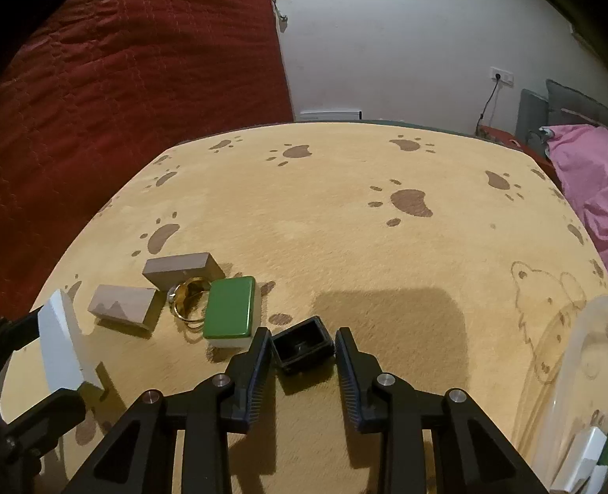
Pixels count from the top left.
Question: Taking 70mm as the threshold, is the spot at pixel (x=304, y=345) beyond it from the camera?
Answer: yes

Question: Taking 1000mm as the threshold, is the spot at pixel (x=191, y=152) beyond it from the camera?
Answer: no

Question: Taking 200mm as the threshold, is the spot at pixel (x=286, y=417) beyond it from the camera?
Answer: no

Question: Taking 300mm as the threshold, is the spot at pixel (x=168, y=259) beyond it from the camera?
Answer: no

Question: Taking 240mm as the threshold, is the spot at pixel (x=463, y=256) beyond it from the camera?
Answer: no

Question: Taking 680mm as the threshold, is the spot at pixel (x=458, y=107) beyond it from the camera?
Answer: yes

